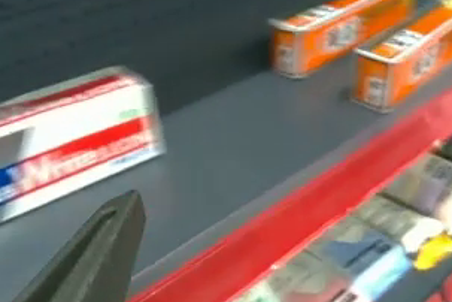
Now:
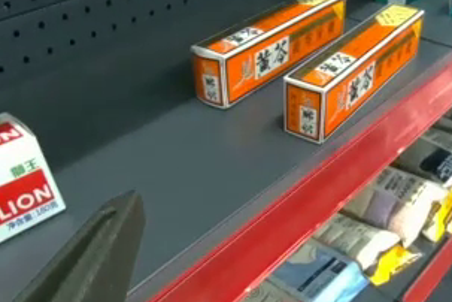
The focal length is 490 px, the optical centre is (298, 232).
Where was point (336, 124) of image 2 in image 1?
[399, 97]
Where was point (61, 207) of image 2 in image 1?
[153, 153]
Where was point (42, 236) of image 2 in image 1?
[137, 177]
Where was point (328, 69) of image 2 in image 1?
[396, 44]
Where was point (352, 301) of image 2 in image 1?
[395, 282]
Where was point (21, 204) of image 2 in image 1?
[122, 146]
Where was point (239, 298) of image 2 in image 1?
[305, 243]
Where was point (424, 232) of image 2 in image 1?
out of view
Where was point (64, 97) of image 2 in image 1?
[149, 65]
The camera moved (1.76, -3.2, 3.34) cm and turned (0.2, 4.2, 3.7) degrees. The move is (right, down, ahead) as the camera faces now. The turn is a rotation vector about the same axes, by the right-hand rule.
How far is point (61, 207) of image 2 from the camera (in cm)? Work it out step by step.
Same point in image 1: (153, 153)
Lens distortion: small
With the camera's turn undone = (153, 153) rotated by (-0.2, -4.2, -3.7) degrees = (108, 164)
Disparity in x = 108 - 61 = 47 px
Pixels from centre = 108 - 298 = -190 px
Depth = (focal length * move right - pixels from centre * move ahead) / disparity = (490 * 1.76 - (-190) * 3.34) / 47 = (862.4 - (-634.6)) / 47 = 1497 / 47 = 31.9 cm
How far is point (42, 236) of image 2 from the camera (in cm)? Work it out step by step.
Same point in image 1: (137, 177)
Lens distortion: small
With the camera's turn undone = (137, 177) rotated by (-0.2, -4.2, -3.7) degrees = (93, 189)
Disparity in x = 93 - 42 = 51 px
Pixels from centre = 93 - 298 = -205 px
Depth = (focal length * move right - pixels from centre * move ahead) / disparity = (490 * 1.76 - (-205) * 3.34) / 51 = (862.4 - (-684.7)) / 51 = 1547.1 / 51 = 30.3 cm
